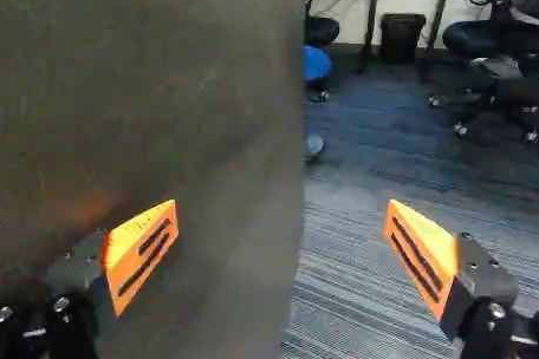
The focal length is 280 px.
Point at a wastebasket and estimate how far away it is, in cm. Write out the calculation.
Location: (401, 27)
Edge pixels: (403, 14), (403, 63)
Span in pixels = 63 - 14 = 49 px
True span ≈ 42.7 cm
Distance = focal length × true span / span in pixels = 280 × 42.7 / 49 = 244.0 cm
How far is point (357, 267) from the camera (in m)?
1.078
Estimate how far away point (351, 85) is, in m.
2.374
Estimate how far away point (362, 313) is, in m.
0.946
